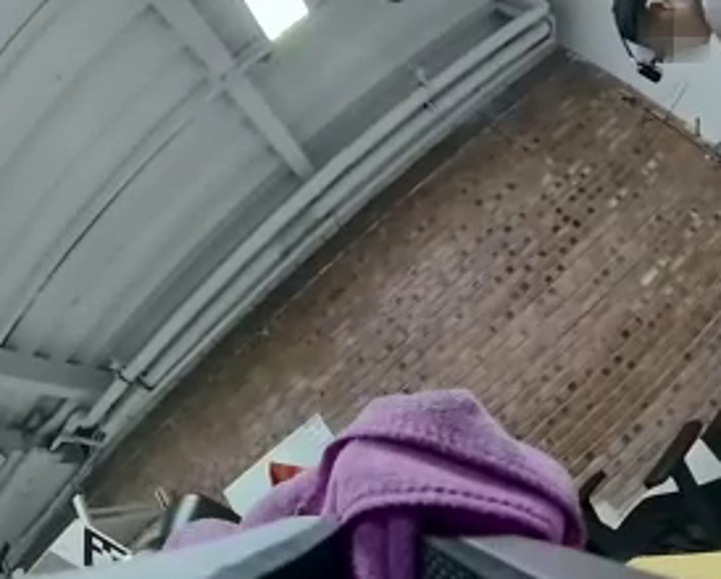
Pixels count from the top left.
What's the camera depth reading for point (498, 196)?
Answer:
Around 2.08 meters.
What's the camera depth reading for point (90, 311)?
Answer:
Around 2.04 meters.
What's the camera depth reading for point (290, 453)?
Answer:
Around 1.35 meters.
What's the camera depth reading for point (311, 90)?
Answer:
Around 2.00 meters.
What's the camera depth reading for point (348, 211)?
Answer:
Around 2.29 meters.
